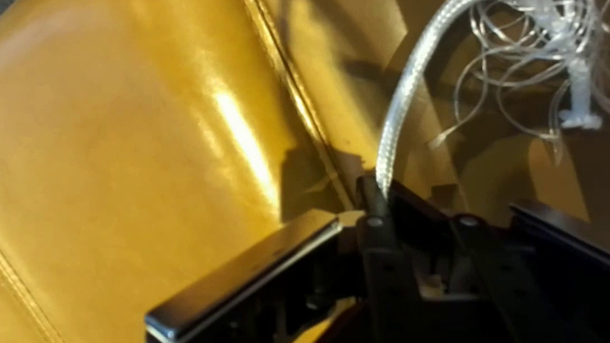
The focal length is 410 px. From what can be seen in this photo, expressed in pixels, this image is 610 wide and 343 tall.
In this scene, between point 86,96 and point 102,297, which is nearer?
point 86,96

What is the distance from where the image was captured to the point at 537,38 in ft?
0.507

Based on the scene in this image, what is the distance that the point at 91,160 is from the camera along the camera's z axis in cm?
21.9

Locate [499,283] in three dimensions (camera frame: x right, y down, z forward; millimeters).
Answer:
(42, 25, 90)

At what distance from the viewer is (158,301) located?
0.237 metres

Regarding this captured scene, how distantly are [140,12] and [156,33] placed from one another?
1.1 centimetres

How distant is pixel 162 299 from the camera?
235 mm

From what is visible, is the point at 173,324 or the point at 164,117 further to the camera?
the point at 164,117

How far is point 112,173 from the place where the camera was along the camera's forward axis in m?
0.219

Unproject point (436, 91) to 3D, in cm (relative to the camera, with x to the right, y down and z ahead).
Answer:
(5.4, -3.3, 16.8)

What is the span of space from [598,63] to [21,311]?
33.7 centimetres

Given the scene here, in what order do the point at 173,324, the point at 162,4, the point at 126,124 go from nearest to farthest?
the point at 173,324 → the point at 162,4 → the point at 126,124

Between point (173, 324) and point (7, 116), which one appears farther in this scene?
point (7, 116)

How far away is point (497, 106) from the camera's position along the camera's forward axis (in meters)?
0.165

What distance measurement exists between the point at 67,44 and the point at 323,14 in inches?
5.02

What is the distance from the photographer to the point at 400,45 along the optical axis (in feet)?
0.547

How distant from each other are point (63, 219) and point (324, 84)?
17.0 cm

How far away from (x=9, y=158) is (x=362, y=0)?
21.0 cm

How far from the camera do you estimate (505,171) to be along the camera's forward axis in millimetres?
171

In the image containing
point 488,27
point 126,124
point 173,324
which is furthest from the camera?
point 126,124

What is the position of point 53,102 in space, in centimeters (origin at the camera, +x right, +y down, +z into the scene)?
(-13.0, -3.6, 21.5)

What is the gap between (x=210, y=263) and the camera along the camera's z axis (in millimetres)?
219

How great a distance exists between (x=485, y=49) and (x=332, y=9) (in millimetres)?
63
